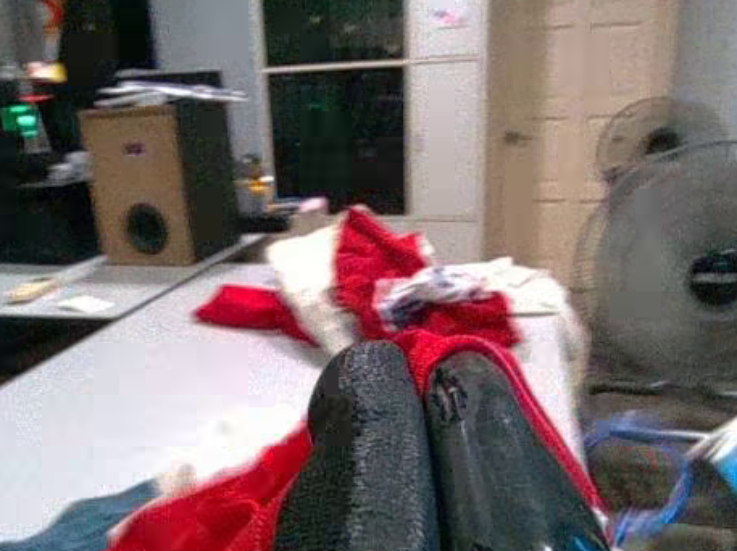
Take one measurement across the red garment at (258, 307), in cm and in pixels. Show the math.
Real span ≈ 6.5 cm
Edge pixels: (254, 328), (263, 288)
Apparent span = √((263 - 254)² + (328 - 288)²) = 41 px
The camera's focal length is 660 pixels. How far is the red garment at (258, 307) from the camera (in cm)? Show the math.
Depth = focal length × real span / apparent span = 660 × 6.5 / 41 = 104.6 cm
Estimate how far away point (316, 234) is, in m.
1.07
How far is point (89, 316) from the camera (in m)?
1.08
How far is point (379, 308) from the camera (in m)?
0.83
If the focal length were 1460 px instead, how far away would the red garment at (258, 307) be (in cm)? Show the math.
Depth = focal length × real span / apparent span = 1460 × 6.5 / 41 = 231.5 cm
